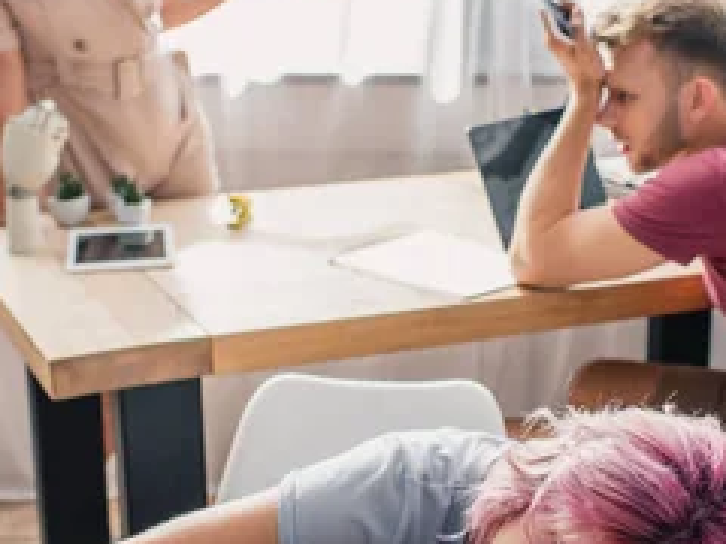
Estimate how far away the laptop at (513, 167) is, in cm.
261.5
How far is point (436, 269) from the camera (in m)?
2.56
